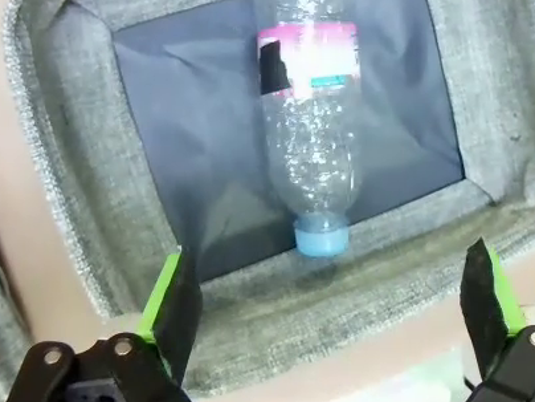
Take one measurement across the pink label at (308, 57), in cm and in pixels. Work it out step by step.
True size: about 3.6 cm
Edge pixels: (306, 26), (312, 95)
Apparent size = sqrt((312 - 306)^2 + (95 - 26)^2) = 69 px
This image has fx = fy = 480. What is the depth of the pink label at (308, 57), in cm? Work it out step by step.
Depth = focal length * true size / apparent size = 480 * 3.6 / 69 = 25.0 cm
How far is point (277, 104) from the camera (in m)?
0.25
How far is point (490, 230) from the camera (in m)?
0.30
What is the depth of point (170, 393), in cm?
8.4
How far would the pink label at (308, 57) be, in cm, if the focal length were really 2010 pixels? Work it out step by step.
Depth = focal length * true size / apparent size = 2010 * 3.6 / 69 = 104.9 cm
